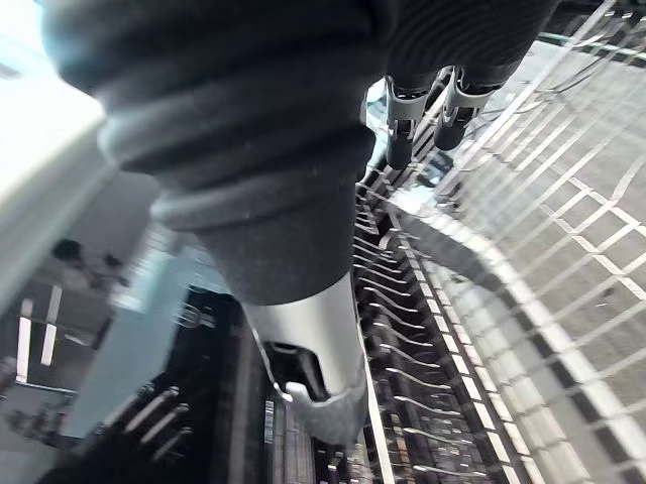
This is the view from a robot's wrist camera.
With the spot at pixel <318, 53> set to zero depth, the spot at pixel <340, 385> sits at 3.4 centimeters.
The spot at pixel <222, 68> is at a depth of 4.7 centimeters.
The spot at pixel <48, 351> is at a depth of 15.8 centimeters.
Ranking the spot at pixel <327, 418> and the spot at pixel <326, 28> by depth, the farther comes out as the spot at pixel <327, 418>.
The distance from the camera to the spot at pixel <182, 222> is 6.2 centimeters.
